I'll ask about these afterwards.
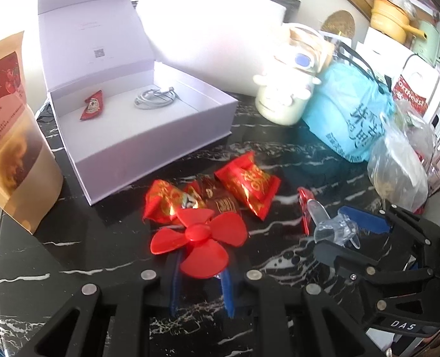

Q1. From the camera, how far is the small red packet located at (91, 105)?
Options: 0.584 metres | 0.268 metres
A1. 0.268 metres

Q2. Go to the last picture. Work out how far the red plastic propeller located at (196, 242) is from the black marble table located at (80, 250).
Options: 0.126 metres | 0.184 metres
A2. 0.126 metres

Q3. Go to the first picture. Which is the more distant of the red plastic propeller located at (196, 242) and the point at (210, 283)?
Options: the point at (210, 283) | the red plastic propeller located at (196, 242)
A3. the point at (210, 283)

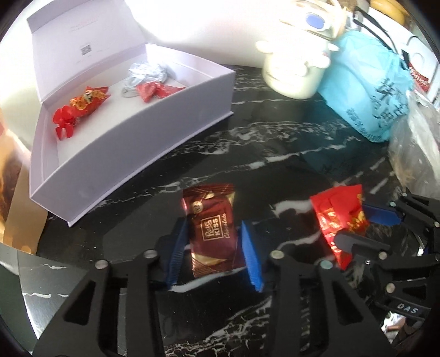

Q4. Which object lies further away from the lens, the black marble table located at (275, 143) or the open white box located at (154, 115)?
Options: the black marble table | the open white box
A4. the black marble table

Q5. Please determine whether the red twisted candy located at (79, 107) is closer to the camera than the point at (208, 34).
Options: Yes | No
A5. Yes

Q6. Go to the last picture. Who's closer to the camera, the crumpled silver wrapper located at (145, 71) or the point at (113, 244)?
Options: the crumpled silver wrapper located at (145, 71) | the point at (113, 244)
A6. the point at (113, 244)

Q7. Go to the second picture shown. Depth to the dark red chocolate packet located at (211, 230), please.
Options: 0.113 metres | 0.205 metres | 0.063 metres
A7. 0.113 metres

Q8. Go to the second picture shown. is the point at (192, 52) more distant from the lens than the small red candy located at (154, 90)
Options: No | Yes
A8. Yes

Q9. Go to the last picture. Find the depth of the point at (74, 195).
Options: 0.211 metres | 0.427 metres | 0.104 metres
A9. 0.104 metres

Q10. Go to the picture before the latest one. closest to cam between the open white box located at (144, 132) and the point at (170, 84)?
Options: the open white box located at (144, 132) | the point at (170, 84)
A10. the open white box located at (144, 132)

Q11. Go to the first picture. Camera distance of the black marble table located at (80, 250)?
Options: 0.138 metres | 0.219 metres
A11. 0.138 metres

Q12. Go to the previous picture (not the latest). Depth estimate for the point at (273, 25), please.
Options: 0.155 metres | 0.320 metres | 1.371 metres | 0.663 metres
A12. 0.320 metres

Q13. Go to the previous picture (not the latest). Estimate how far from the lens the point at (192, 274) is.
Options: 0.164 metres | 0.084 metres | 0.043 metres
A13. 0.084 metres

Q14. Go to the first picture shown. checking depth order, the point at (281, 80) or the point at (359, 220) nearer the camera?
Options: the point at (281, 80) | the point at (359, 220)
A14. the point at (359, 220)

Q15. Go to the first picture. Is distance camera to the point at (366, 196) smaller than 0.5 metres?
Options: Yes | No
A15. Yes

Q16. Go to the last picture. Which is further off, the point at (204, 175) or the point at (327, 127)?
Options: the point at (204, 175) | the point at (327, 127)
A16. the point at (327, 127)

